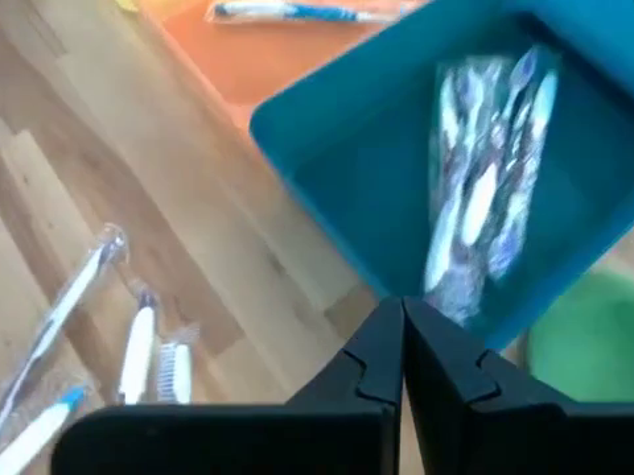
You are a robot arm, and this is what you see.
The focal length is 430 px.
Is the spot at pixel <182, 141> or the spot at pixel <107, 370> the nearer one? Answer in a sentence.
That's the spot at pixel <107, 370>.

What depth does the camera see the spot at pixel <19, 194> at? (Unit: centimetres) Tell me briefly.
About 31.9 cm.

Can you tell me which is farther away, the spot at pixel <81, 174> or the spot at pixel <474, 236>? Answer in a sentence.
The spot at pixel <81, 174> is farther.

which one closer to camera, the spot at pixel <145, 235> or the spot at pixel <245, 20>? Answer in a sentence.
The spot at pixel <145, 235> is closer.

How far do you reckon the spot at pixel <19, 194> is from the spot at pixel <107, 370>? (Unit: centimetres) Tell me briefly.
Around 14.6 cm, point to point.

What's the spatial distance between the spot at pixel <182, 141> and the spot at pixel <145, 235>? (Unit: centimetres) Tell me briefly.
approx 7.4 cm

